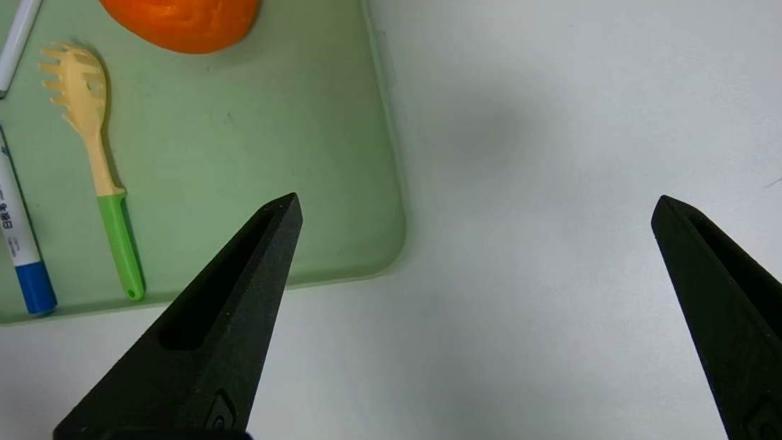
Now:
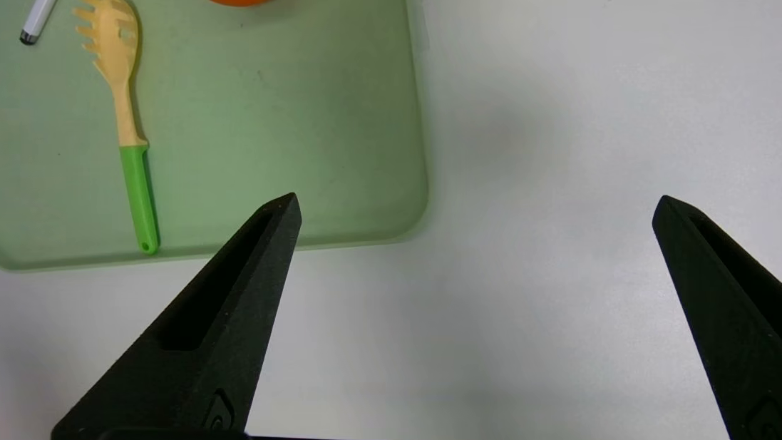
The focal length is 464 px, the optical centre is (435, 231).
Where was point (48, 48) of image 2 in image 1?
[16, 102]
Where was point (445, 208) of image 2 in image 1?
[424, 240]
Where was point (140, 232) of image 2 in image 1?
[125, 279]
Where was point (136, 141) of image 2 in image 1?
[113, 190]
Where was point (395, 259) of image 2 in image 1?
[379, 292]
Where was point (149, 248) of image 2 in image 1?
[135, 295]
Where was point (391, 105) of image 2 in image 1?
[362, 141]
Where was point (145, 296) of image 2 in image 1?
hidden
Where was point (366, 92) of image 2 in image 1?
[337, 130]
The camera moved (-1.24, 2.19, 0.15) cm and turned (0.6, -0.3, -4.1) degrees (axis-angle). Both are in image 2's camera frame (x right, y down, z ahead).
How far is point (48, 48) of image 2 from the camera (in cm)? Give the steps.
In image 1: (16, 102)
Lens distortion: small
Corrected for the turn = (16, 102) rotated by (-0.6, 0.3, 4.1) degrees = (32, 79)
Disparity in y = 79 - 48 = 31 px
Pixels from centre = 79 - 231 = -152 px
Depth = (focal length * move down - pixels from centre * move ahead) / disparity = (464 * 2.19 - (-152) * 0.15) / 31 = (1016.16 - (-22.8)) / 31 = 1038.96 / 31 = 33.5 cm
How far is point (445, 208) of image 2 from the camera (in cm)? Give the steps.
In image 1: (424, 240)
Lens distortion: small
Corrected for the turn = (424, 240) rotated by (-0.6, 0.3, 4.1) degrees = (426, 244)
Disparity in y = 244 - 208 = 36 px
Pixels from centre = 244 - 231 = 13 px
Depth = (focal length * move down - pixels from centre * move ahead) / disparity = (464 * 2.19 - 13 * 0.15) / 36 = (1016.16 - 1.95) / 36 = 1014.21 / 36 = 28.2 cm
